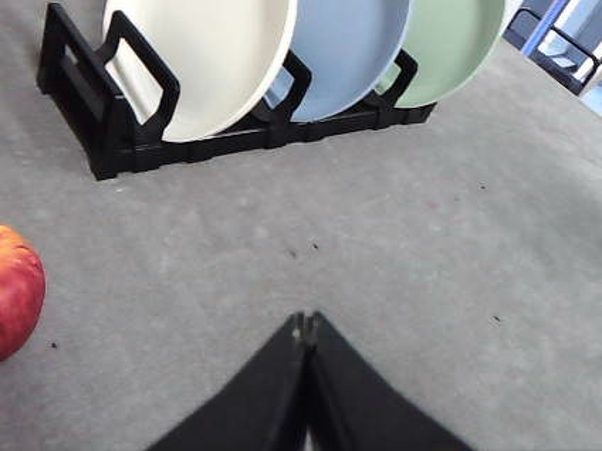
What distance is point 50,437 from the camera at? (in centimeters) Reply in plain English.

I'd say 34.8 centimeters.

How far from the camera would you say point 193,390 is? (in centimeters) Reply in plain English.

39.5 centimeters, roughly.

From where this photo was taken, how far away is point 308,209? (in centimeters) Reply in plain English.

Roughly 55.4 centimeters from the viewpoint.

